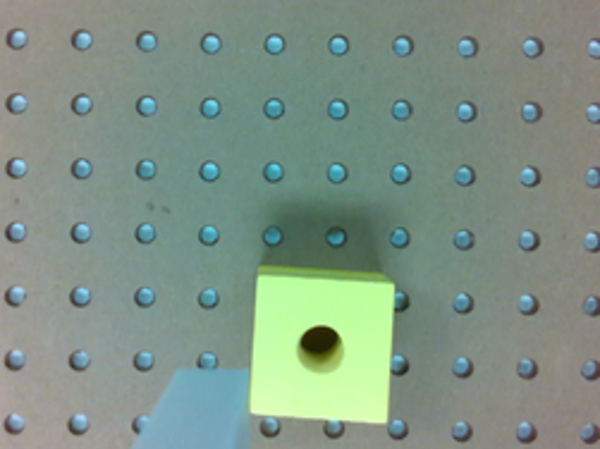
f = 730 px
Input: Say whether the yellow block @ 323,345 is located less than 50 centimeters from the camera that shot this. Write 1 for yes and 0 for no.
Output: 1
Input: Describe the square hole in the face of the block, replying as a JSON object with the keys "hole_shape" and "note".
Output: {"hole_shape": "round", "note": "The hole in the block's face is round, not square."}
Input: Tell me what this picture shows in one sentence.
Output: A yellow-green block with a hole in its face sits in front of a brownish board dotted with rows of bluish circles, with a plain blue-grey shape at the bottom edge.
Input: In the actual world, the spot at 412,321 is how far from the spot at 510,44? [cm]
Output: 11.5 centimeters.
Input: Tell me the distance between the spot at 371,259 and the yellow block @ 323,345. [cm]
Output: 3.8 centimeters.
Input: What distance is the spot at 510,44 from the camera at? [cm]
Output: 28.7 centimeters.
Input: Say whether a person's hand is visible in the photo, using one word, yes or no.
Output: No
